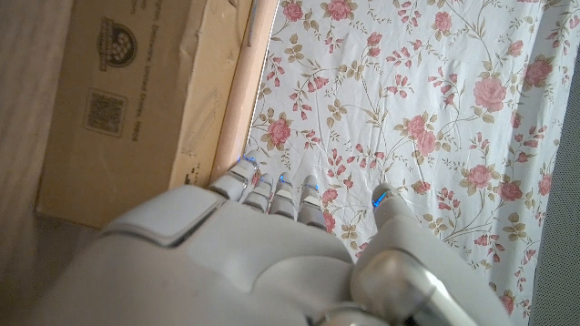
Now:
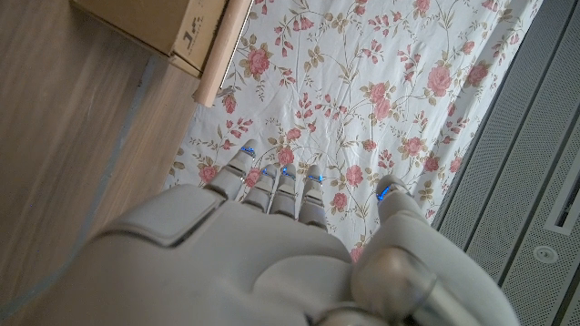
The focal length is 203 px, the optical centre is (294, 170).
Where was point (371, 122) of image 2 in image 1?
[416, 161]
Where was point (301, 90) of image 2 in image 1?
[329, 147]
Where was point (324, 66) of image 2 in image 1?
[348, 117]
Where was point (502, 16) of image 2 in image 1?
[546, 3]
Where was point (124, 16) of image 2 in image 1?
[99, 209]
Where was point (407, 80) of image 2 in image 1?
[448, 104]
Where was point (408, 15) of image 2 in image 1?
[430, 39]
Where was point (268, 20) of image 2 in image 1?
[282, 90]
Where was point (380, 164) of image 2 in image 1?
[441, 206]
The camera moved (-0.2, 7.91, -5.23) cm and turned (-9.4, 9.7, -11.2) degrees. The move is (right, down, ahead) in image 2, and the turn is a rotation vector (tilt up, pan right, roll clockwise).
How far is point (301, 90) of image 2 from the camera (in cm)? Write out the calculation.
In image 1: (329, 147)
Lens distortion: small, but non-square pixels can throw off triangulation
Depth ≈ 57.5 cm
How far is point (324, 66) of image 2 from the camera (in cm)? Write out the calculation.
In image 1: (348, 117)
Lens distortion: small, but non-square pixels can throw off triangulation
Depth ≈ 57.7 cm
